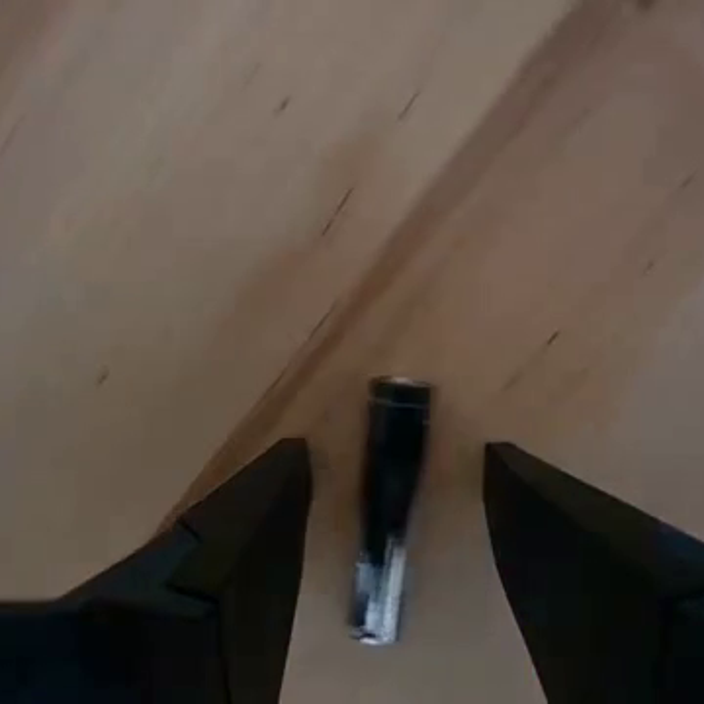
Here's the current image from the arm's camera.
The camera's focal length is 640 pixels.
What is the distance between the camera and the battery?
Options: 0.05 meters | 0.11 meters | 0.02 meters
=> 0.11 meters
